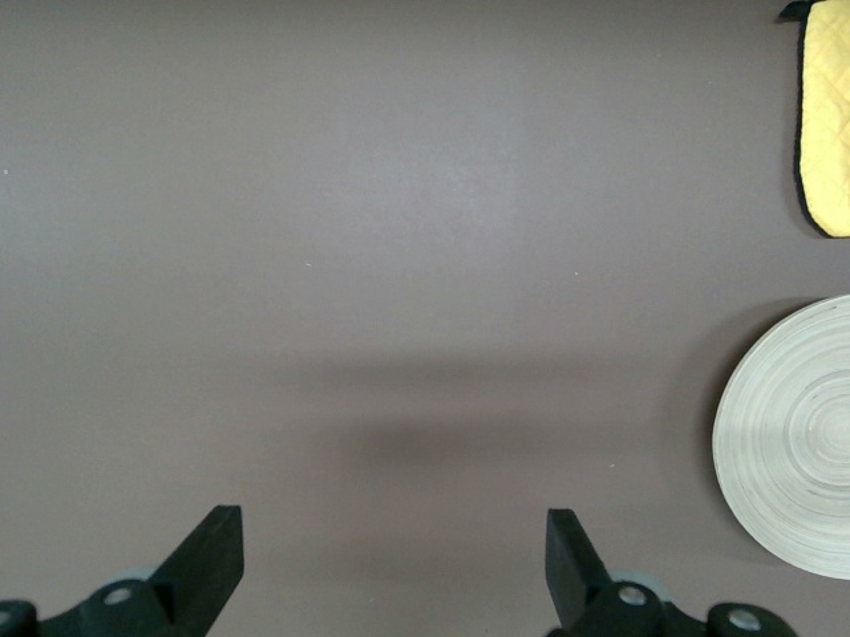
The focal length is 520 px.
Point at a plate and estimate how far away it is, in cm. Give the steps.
Location: (784, 412)
Opposite edges: (781, 321), (781, 558)
Span in pixels = 558 - 321 = 237 px
Physical span: about 25.4 cm
Distance = focal length * physical span / span in pixels = 520 * 25.4 / 237 = 55.7 cm
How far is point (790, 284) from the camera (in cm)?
52.5
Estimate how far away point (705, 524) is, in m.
0.56
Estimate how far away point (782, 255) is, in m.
0.52
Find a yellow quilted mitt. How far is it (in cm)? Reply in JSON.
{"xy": [825, 82], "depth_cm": 49.0}
